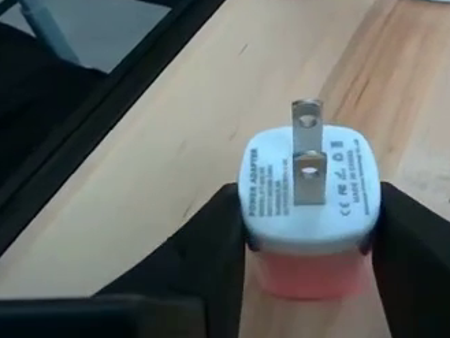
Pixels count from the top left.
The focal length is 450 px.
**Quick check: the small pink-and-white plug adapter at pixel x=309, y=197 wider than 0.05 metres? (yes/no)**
no

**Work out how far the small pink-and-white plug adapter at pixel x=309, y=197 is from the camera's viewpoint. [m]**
0.092

